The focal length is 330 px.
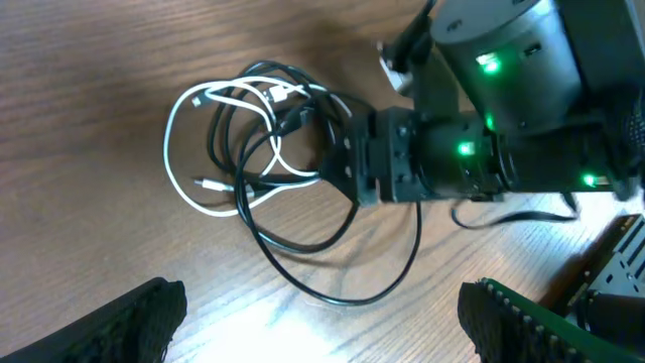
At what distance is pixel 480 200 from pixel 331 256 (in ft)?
0.485

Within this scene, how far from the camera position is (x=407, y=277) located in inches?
13.25

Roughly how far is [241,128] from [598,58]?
258mm

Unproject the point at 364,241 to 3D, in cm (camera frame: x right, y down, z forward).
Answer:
(4.0, 5.9, 32.7)

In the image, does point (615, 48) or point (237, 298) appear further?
point (237, 298)

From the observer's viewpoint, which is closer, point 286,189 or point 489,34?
point 489,34

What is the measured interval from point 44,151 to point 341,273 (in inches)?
10.28

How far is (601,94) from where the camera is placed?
122mm

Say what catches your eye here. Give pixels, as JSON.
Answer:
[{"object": "cables", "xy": [252, 151]}]

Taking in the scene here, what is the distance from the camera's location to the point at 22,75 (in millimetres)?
250

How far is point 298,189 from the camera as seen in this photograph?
0.313 m

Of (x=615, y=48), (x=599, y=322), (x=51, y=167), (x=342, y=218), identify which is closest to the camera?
(x=615, y=48)

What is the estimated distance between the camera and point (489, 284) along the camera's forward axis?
0.087 meters

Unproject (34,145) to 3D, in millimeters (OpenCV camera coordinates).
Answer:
(-218, -27, 244)

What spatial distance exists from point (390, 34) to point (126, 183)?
32.8 centimetres

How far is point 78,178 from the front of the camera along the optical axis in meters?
0.249

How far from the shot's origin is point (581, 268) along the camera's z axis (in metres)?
0.434

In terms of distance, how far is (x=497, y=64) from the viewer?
0.396 ft
